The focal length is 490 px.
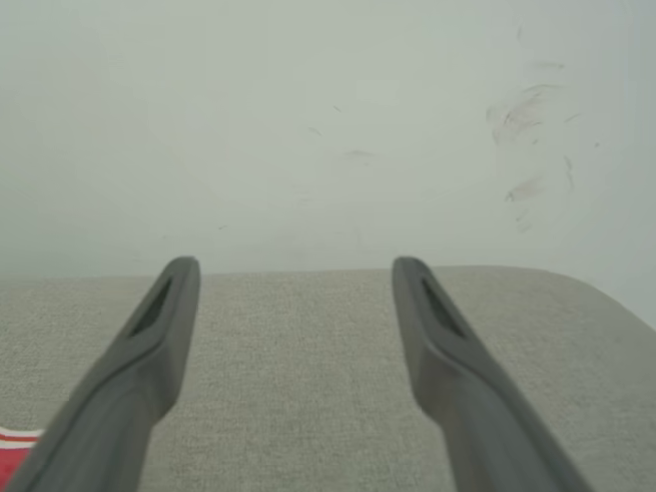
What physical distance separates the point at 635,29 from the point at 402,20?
0.261 meters

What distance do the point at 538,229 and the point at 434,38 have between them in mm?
276

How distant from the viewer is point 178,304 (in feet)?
0.299

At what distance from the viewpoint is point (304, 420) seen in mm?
273

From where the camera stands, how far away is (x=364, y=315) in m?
0.378

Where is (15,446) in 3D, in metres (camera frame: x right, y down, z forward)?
(-0.160, 0.103, 0.236)

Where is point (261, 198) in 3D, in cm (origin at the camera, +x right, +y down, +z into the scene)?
(-7.8, -5.6, 57.1)

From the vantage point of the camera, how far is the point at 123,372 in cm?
7.7

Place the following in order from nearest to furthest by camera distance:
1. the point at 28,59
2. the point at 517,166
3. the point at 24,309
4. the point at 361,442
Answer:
the point at 361,442 < the point at 24,309 < the point at 28,59 < the point at 517,166

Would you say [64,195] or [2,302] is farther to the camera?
[64,195]

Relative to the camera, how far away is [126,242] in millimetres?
571

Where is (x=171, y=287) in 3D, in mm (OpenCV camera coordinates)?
(-31, 8, 95)

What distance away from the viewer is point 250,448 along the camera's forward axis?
25.3 cm

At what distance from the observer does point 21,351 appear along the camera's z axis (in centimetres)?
31.2

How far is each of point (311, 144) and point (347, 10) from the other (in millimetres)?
142

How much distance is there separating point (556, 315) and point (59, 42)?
53.0cm

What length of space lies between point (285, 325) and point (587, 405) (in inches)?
7.86

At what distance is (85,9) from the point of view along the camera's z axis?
1.519ft

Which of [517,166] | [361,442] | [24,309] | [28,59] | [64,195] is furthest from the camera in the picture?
[517,166]

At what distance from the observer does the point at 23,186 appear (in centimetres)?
52.6

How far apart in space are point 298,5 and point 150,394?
49.0 centimetres

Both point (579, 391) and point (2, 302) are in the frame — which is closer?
point (579, 391)

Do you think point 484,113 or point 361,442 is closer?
point 361,442
